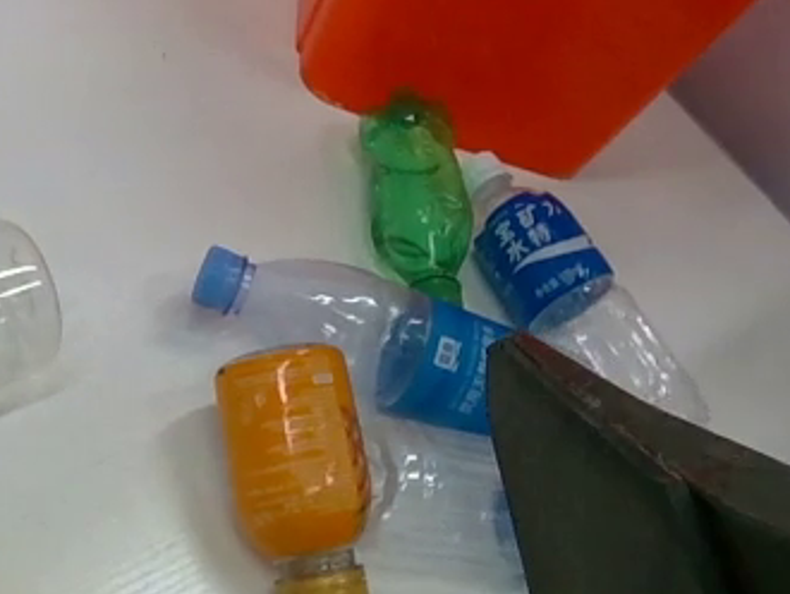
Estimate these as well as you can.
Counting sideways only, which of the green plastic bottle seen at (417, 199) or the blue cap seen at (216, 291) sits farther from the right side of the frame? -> the blue cap
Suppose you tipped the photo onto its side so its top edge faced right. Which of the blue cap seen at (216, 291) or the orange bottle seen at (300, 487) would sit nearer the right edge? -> the blue cap
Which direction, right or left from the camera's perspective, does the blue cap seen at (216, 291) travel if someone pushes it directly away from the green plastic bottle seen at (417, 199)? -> left
